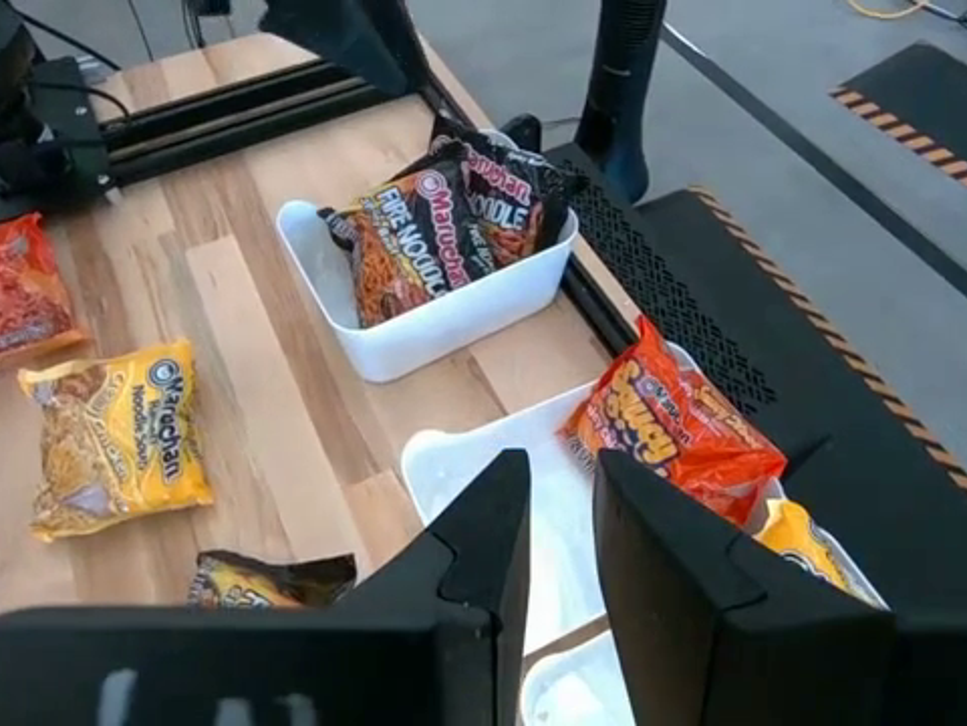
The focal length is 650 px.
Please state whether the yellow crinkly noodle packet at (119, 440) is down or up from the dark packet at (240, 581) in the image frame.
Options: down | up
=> up
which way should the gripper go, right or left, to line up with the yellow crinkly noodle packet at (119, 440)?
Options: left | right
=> left
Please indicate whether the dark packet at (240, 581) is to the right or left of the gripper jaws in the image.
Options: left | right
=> left
